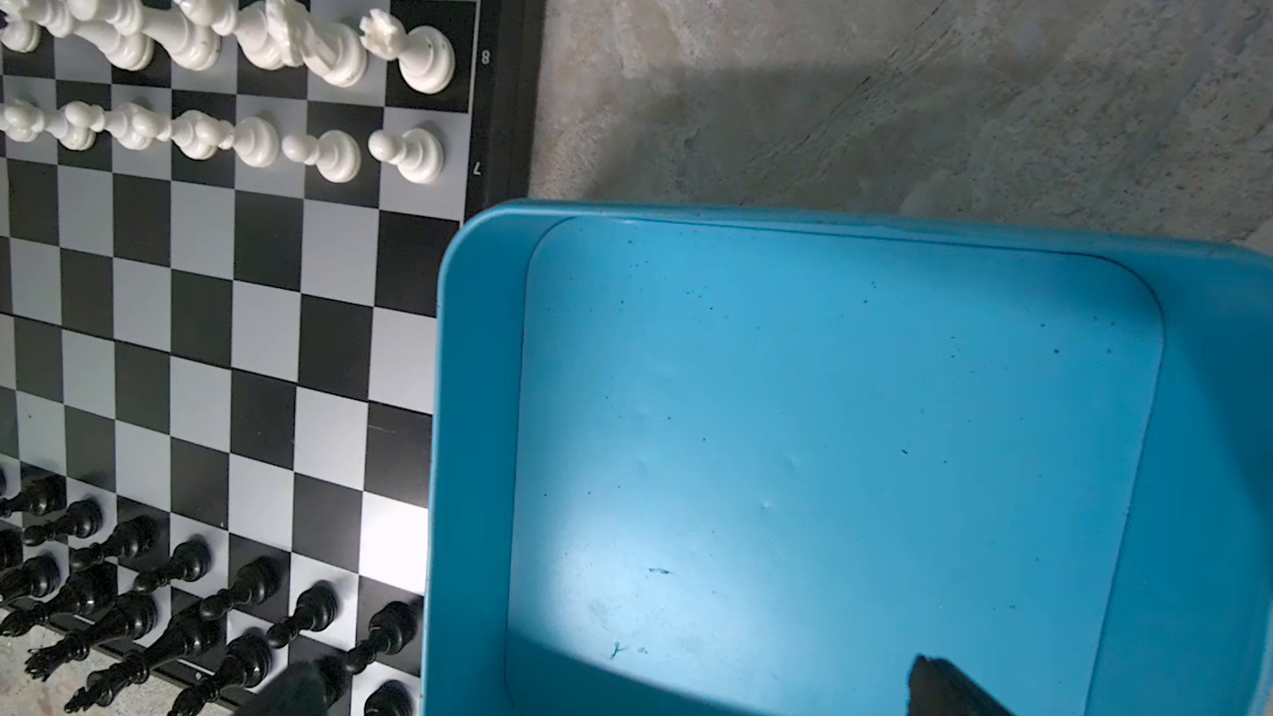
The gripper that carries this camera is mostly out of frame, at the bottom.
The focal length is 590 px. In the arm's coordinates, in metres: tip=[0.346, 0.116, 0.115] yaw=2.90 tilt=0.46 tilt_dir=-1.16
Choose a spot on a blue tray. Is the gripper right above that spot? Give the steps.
Blue tray: at (840, 477)
Going straight down, the gripper lands at: (700, 485)
Error right in the picture ≈ 0.043 m
Error up in the picture ≈ 0.006 m
Picture right, in the arm's axes = (cos(yaw), sin(yaw)) = (cos(2.90), sin(2.90)) = (-0.971, 0.239)
Picture up, in the arm's axes = (-sin(yaw), cos(yaw)) = (-0.239, -0.971)
Move = error right × picture right + error up × picture up = 0.043 × (-0.971, 0.239) + 0.006 × (-0.239, -0.971) = (-0.043, 0.004) m
New position = tip + move = (0.346, 0.116) + (-0.043, 0.004) = (0.303, 0.120) m
Length of the move = √((-0.043)² + 0.004²) = 0.043 m
Lined up (within 0.02 m)? 0.043 ≥ 0.02, so no
